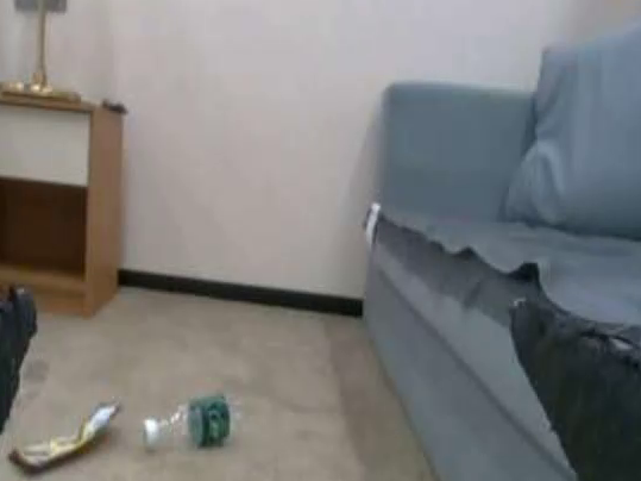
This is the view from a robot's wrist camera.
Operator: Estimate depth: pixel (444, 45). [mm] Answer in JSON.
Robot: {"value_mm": 1973}
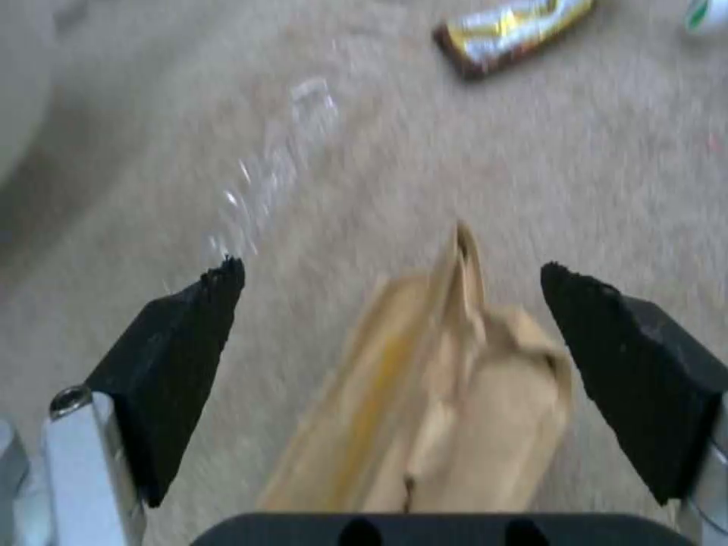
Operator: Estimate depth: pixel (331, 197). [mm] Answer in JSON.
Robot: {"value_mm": 286}
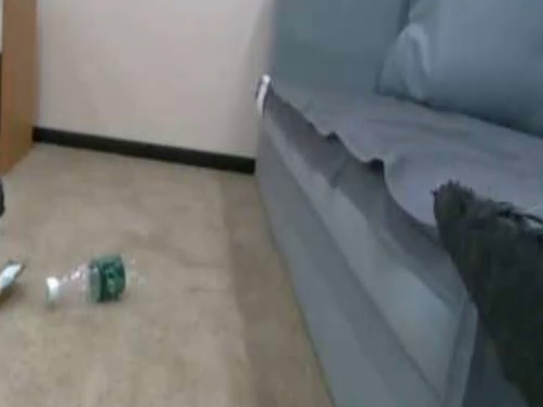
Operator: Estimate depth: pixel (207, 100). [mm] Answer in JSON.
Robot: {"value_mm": 1935}
